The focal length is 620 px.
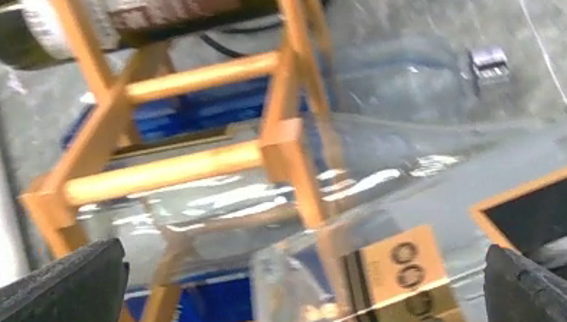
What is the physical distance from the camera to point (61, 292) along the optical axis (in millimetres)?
115

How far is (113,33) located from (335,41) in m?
0.204

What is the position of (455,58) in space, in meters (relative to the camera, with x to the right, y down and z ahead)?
(0.115, -0.068, 0.412)

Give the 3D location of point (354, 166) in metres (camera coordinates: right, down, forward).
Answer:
(0.039, 0.003, 0.340)

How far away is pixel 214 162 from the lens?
0.274 meters

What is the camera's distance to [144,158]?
33.1 centimetres

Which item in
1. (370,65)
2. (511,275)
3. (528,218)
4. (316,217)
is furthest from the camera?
(370,65)

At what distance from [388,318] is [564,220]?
69 millimetres

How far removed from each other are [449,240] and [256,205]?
13.5 cm

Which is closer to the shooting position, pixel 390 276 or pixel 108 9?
pixel 390 276

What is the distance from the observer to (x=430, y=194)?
0.234m

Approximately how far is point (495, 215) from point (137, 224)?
0.200 m

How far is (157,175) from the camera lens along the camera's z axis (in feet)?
0.915

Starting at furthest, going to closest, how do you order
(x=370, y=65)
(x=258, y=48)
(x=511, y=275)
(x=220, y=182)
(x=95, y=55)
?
(x=258, y=48)
(x=370, y=65)
(x=95, y=55)
(x=220, y=182)
(x=511, y=275)

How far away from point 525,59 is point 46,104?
1.382 ft

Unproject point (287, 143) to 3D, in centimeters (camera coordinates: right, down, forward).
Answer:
(0.2, -0.7, 26.1)

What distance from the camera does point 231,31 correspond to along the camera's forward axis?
55.2 cm

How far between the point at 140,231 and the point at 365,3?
29.5 cm

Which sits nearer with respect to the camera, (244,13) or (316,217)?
(316,217)

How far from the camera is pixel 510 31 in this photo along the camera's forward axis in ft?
1.623

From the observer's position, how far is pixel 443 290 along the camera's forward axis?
8.05 inches

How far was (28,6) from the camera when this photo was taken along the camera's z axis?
383 millimetres

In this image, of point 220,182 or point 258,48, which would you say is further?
point 258,48
